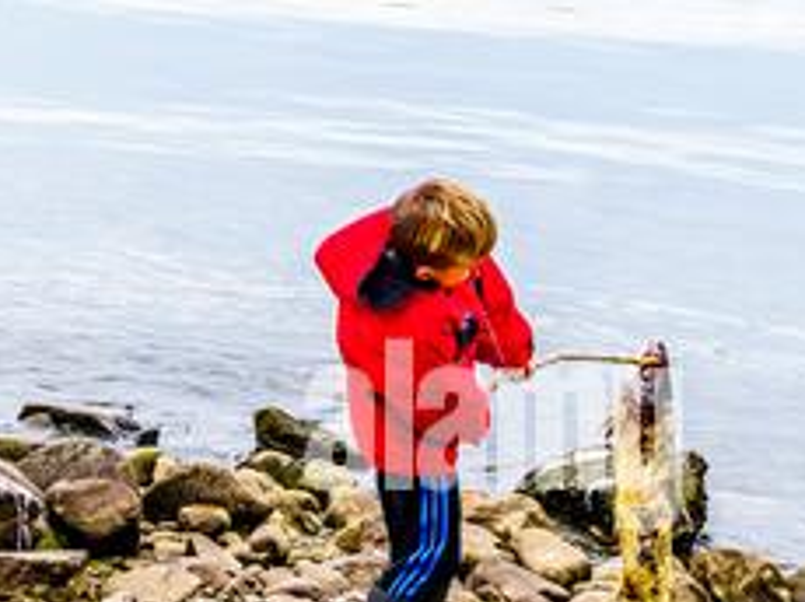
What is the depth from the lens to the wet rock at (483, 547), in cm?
1104.7
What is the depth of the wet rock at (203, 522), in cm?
1075.4
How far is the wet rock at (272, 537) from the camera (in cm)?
1055.5
